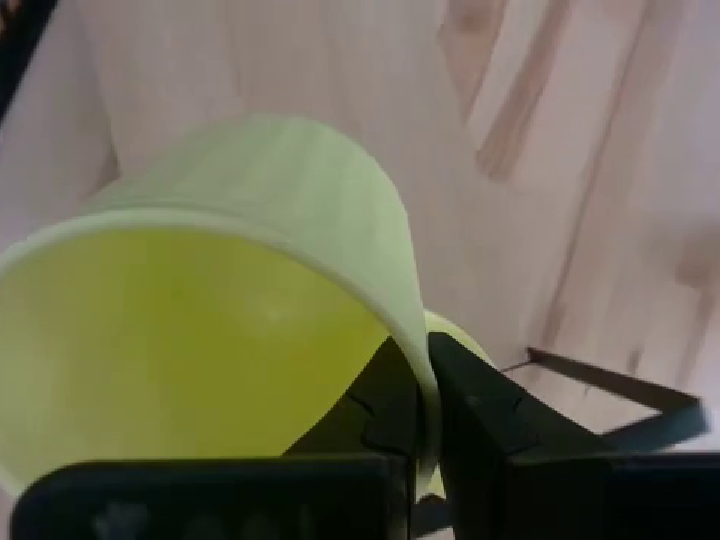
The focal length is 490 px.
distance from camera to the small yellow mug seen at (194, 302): 147 millimeters.
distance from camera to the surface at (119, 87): 280 millimeters.
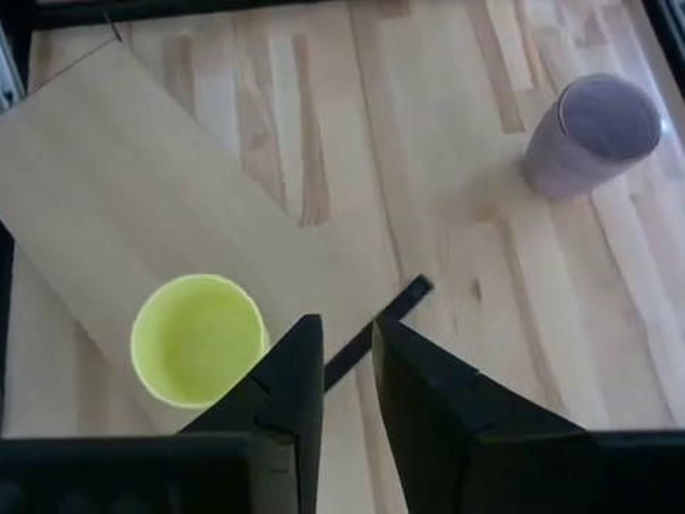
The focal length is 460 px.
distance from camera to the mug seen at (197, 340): 368 millimeters.
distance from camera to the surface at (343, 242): 462 millimeters.
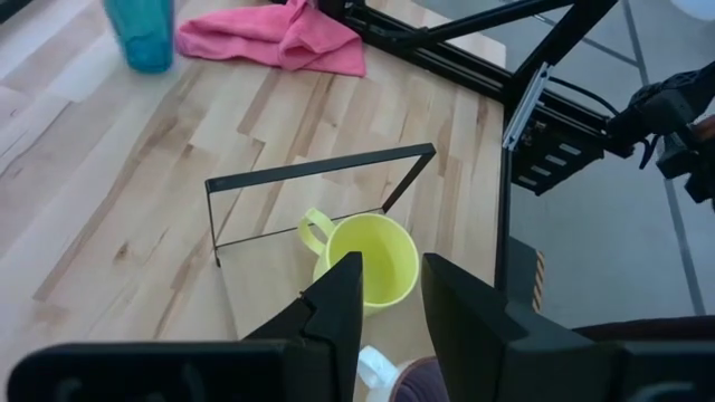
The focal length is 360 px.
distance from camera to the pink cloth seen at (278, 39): 569 millimeters.
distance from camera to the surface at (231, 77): 529 millimeters.
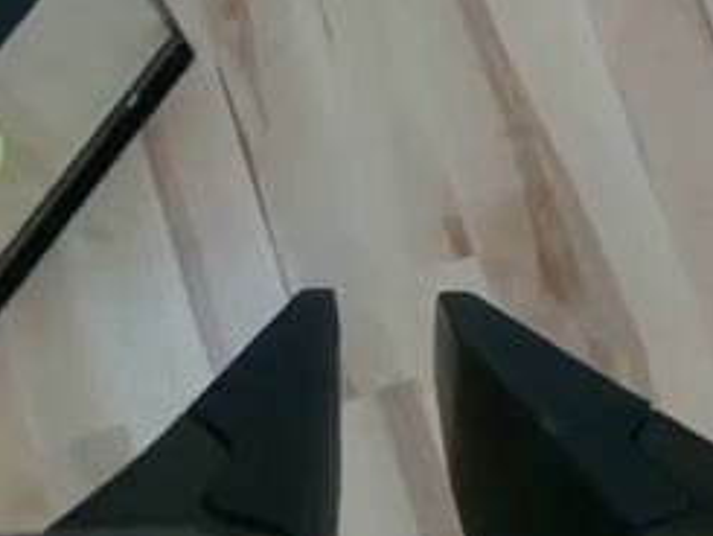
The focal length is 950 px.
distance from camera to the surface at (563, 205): 443 millimeters.
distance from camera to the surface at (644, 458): 71 millimeters.
